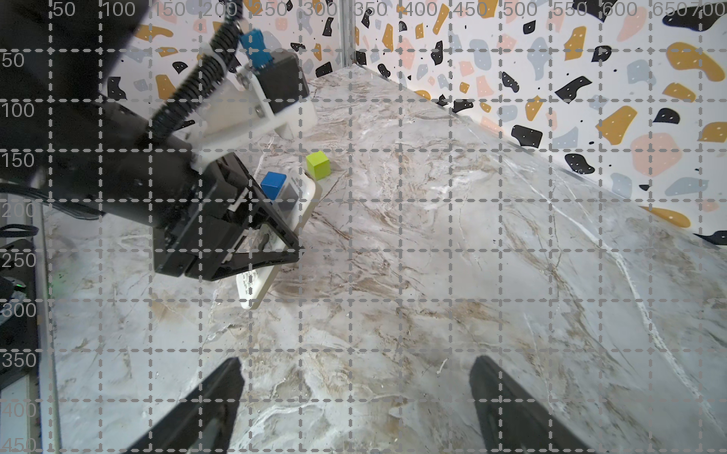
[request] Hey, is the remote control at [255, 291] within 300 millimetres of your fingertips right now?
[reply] yes
